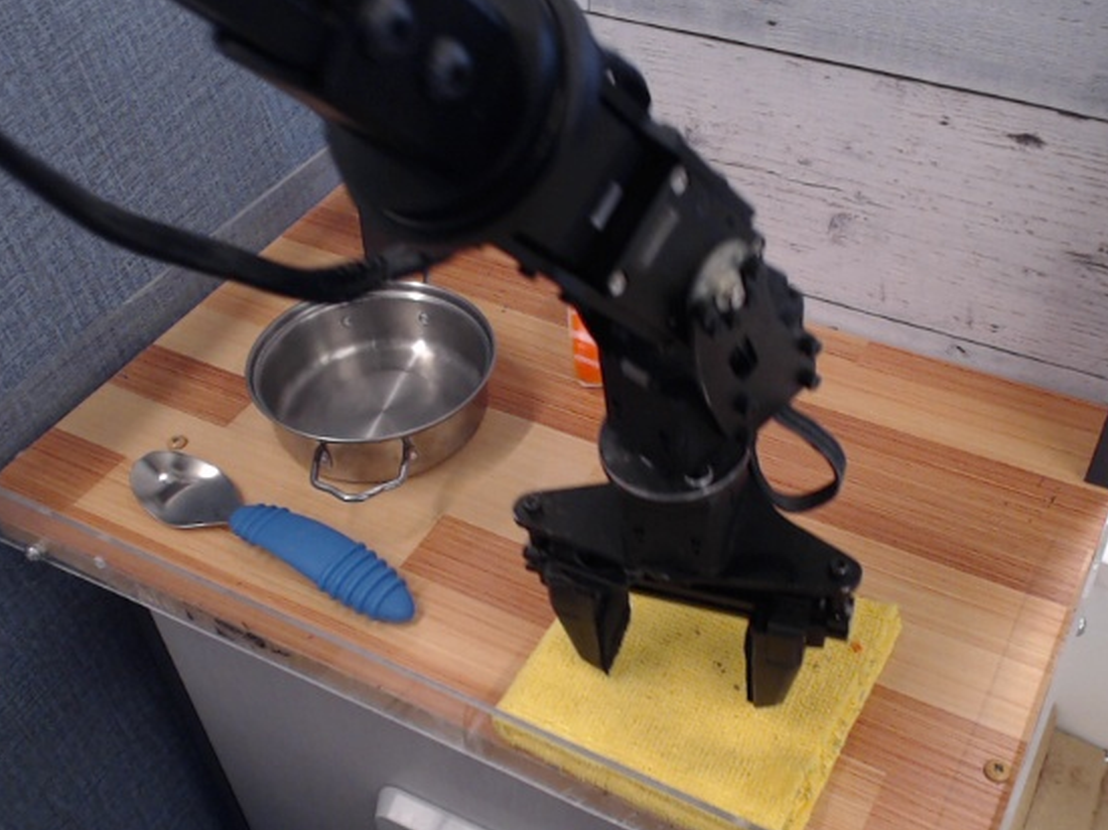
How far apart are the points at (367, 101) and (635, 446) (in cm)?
15.2
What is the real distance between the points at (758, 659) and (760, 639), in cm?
1.1
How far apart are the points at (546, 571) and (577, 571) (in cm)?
0.9
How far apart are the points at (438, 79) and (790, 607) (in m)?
0.209
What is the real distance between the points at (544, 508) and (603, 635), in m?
0.052
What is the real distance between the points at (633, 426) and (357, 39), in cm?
15.3
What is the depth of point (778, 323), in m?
0.281
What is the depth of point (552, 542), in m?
0.377
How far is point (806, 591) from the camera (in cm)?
34.8
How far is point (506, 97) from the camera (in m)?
0.186
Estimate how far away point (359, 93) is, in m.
0.170
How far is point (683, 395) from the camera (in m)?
0.282
